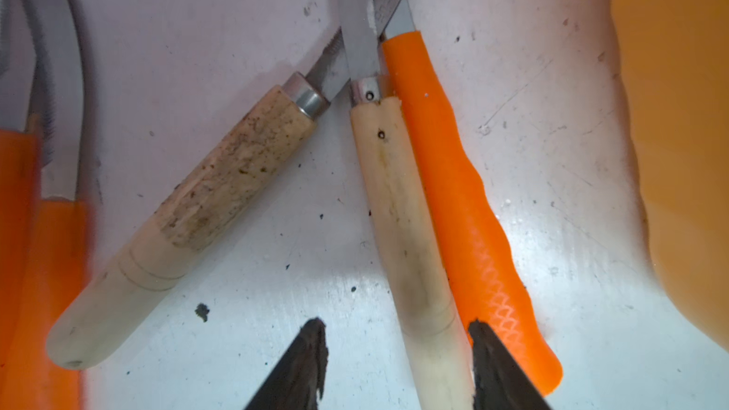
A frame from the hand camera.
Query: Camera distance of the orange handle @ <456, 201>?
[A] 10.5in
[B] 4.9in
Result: [B]
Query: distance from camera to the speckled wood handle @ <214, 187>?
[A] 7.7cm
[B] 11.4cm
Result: [B]
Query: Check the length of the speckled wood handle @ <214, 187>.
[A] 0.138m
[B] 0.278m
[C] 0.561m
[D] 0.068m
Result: [A]
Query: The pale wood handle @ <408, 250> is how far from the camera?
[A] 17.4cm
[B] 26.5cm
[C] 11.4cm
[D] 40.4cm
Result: [C]
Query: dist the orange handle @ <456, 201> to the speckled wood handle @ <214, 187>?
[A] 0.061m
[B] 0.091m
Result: [B]
